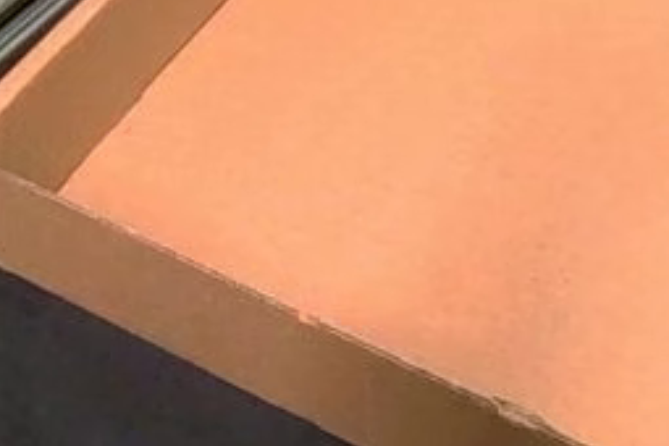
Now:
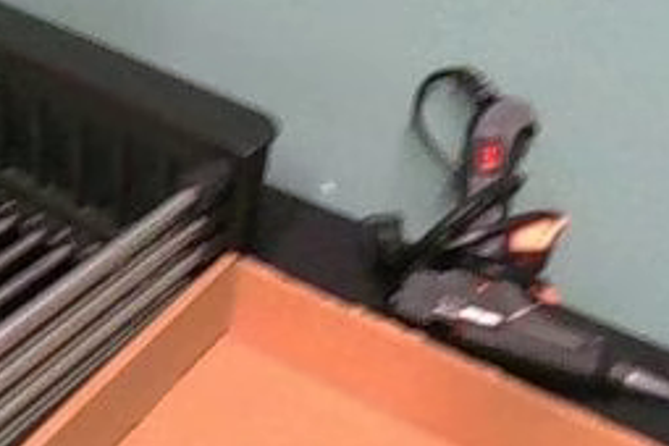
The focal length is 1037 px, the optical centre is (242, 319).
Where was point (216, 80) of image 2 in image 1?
out of view
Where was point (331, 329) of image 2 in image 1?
out of view
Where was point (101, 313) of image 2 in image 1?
out of view
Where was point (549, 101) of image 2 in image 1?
out of view
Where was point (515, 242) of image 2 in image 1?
out of view
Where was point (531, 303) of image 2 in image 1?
out of view
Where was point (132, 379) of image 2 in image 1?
out of view
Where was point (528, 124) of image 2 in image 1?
out of view
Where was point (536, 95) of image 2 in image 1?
out of view
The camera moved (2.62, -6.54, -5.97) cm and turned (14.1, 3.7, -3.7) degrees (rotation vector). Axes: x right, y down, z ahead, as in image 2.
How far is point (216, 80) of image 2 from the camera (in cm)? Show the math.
In image 1: out of view, so can't triangulate
Estimated depth ≈ 51.1 cm
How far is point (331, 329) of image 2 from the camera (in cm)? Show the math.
In image 1: out of view, so can't triangulate
Estimated depth ≈ 40.4 cm
